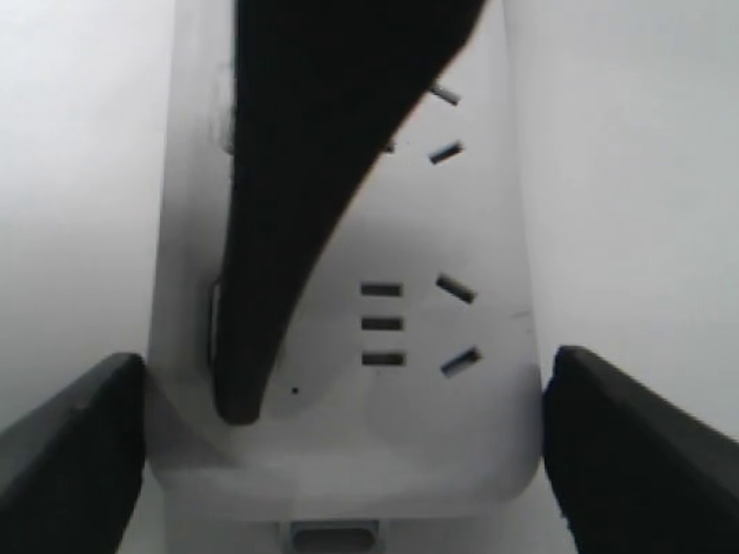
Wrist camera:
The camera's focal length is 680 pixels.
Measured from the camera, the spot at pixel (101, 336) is 14.1 cm away.
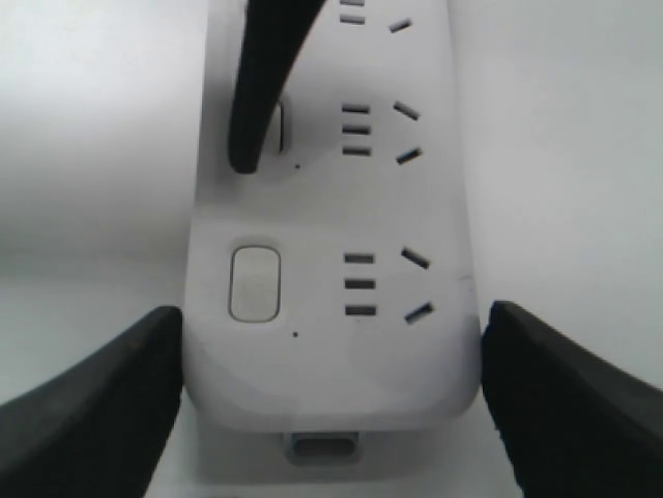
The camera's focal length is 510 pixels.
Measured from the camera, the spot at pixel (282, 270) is 12.0 cm away.
